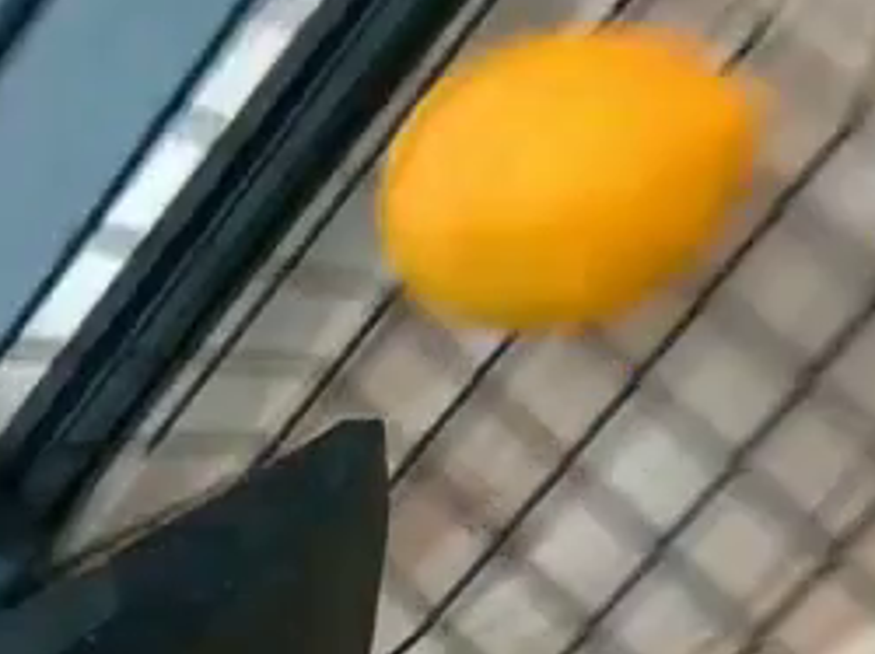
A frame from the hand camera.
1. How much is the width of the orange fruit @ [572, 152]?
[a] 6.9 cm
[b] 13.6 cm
a
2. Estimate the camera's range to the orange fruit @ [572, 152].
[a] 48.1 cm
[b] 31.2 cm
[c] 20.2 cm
c
